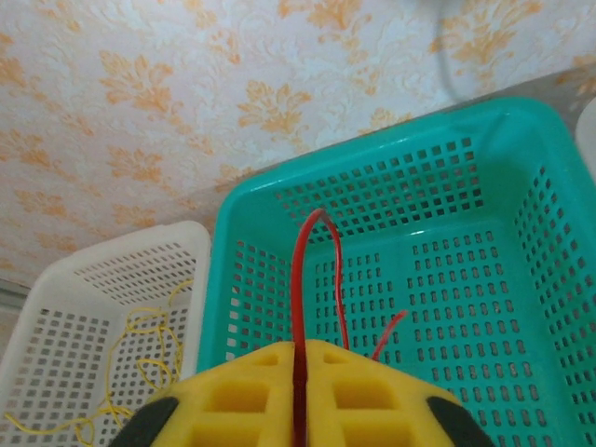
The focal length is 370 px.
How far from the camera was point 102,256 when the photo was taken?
0.389m

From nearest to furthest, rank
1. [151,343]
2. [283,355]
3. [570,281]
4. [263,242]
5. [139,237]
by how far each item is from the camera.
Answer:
[283,355], [570,281], [263,242], [139,237], [151,343]

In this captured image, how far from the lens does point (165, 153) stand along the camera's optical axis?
30.9cm

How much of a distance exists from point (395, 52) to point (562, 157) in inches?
4.61

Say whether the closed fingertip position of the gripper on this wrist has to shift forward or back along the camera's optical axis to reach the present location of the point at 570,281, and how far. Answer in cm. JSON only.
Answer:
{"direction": "forward", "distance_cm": 11.8}

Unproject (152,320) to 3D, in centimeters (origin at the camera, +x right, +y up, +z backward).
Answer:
(-18.3, -12.3, -44.4)

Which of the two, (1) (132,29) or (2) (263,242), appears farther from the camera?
(2) (263,242)

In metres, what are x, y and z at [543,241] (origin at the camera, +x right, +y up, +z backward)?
(0.161, -0.014, -0.240)

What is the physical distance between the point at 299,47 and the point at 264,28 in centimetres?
2.3

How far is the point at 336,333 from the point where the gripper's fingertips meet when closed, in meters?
0.249

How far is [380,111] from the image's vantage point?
0.268m

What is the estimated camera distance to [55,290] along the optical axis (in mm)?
420

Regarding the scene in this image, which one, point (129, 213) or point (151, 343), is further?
point (151, 343)

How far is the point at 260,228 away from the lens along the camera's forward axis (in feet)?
1.108

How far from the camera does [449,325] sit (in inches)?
11.45

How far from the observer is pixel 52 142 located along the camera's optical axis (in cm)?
29.9

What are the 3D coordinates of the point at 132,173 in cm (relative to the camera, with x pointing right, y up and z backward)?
(-15.6, 4.3, -33.4)

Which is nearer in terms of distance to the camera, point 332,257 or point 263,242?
point 263,242

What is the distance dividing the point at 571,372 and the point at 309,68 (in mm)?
254

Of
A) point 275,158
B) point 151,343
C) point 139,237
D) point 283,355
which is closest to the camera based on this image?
point 283,355

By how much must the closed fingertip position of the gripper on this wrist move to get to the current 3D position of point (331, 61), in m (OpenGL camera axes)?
(0.019, 0.137, -0.139)

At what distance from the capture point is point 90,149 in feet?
1.007

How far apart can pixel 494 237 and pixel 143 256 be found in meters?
0.338

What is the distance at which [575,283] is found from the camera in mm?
205

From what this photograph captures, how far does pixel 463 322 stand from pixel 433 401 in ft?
0.829

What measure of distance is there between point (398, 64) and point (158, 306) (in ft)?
1.248

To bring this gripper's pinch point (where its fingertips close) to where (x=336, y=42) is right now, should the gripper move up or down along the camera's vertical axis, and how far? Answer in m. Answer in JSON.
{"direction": "up", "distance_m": 0.144}
